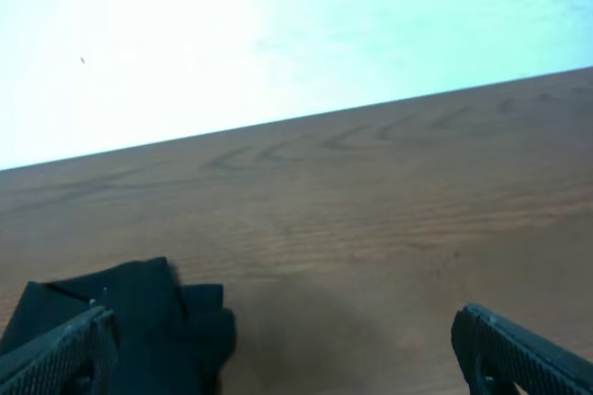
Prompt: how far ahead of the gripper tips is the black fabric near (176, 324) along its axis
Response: 194 millimetres

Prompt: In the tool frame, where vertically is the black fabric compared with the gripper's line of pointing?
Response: Down 199 millimetres

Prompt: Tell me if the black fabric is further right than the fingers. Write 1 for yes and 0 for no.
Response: 0

